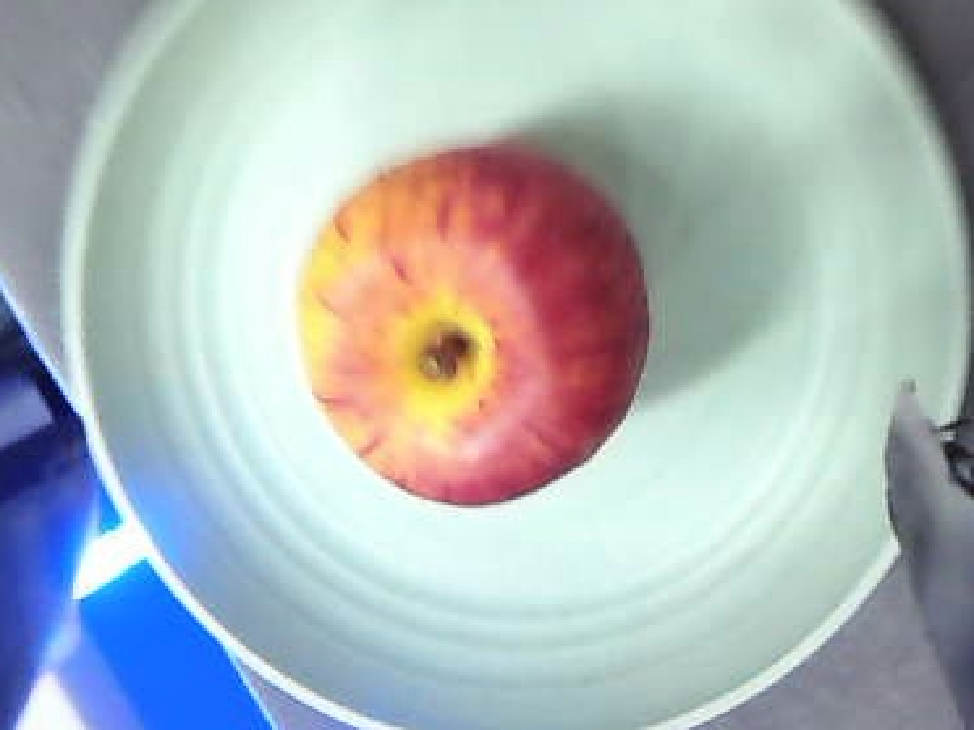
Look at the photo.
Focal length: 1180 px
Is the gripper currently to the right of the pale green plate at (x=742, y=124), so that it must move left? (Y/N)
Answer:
N.
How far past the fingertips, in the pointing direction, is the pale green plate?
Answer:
About 147 millimeters.
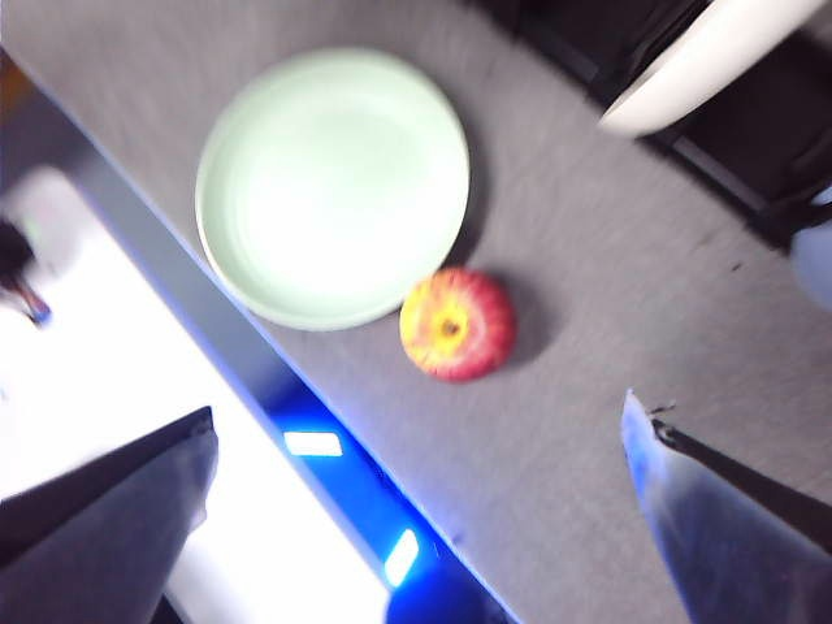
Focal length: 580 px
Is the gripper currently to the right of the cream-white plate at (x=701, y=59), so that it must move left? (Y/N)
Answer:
N.
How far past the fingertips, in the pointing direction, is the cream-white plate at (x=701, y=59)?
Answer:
About 154 millimeters.
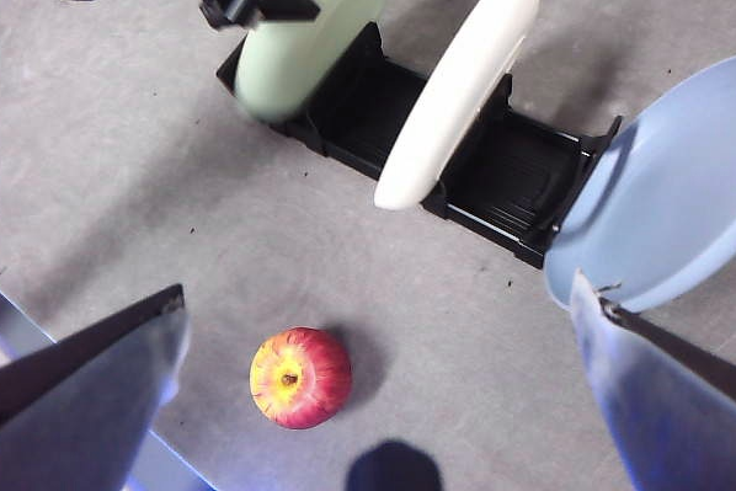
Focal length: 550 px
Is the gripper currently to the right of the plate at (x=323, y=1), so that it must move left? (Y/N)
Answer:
Y.
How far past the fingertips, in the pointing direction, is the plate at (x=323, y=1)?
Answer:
About 315 millimeters.
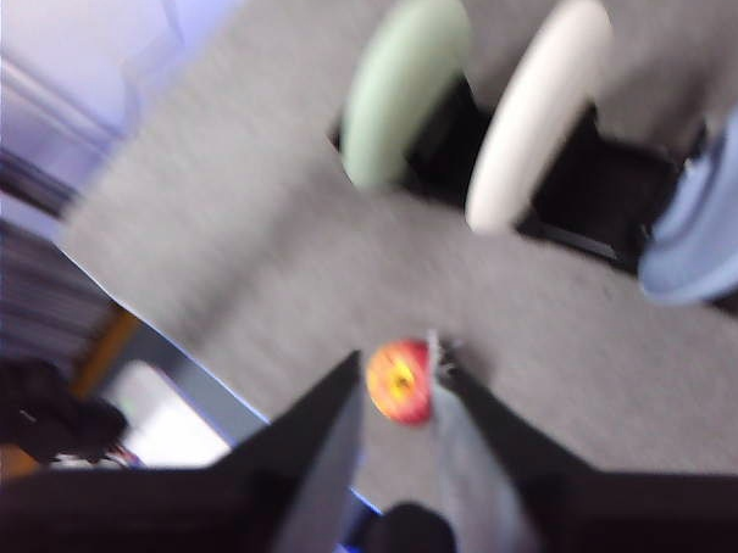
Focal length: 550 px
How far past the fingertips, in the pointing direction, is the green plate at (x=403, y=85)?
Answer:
About 388 millimeters.
